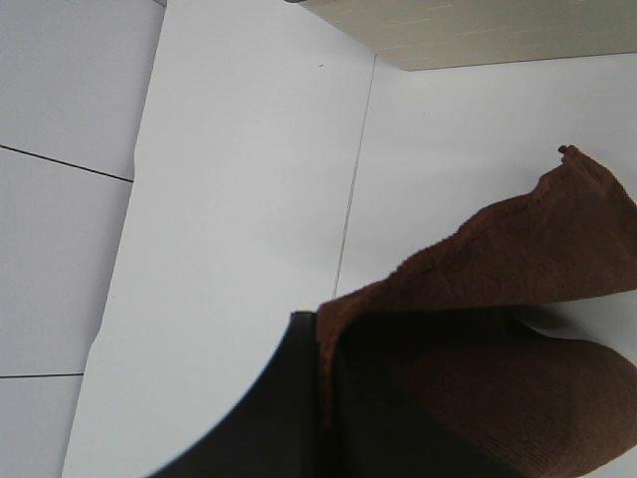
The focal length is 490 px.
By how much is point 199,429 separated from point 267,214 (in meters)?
0.332

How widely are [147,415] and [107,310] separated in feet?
0.820

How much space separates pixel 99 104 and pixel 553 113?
0.824m

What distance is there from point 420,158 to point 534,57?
0.152 metres

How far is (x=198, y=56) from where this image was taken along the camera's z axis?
92.4 cm

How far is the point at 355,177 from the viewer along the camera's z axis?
62.3cm

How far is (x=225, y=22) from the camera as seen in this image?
2.909 feet

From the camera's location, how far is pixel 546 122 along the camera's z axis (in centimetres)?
47.8

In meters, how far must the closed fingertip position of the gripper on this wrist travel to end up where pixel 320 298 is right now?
0.508

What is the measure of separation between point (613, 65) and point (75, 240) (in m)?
0.911

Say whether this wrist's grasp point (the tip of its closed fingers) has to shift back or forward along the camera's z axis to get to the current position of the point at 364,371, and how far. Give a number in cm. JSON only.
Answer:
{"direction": "back", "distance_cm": 3.3}

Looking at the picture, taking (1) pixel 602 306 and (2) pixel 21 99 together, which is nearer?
(1) pixel 602 306

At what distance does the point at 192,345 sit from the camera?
2.551ft

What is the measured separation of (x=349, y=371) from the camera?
0.088 meters

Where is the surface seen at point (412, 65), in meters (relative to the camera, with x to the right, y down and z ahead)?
(0.111, -0.177, 0.573)

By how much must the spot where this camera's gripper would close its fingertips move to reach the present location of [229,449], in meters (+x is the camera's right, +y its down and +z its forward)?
(-0.011, -0.001, -0.055)

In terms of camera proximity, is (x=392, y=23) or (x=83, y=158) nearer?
(x=392, y=23)

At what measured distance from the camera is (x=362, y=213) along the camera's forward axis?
1.985ft

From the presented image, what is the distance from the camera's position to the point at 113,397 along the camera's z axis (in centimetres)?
89.8

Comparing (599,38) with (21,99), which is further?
(21,99)

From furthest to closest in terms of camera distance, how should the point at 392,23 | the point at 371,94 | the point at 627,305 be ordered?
the point at 371,94
the point at 392,23
the point at 627,305

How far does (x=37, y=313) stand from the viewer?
0.916 m

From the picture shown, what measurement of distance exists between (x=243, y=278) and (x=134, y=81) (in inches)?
21.23

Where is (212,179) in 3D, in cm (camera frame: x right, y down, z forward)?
(-17.5, -6.3, 82.5)

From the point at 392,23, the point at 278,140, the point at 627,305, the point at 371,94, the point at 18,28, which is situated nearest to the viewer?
the point at 627,305

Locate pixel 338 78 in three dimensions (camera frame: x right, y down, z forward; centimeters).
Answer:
(3.0, -19.0, 67.3)

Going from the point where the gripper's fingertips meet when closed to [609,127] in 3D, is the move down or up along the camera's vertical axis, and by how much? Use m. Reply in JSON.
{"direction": "up", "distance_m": 0.111}
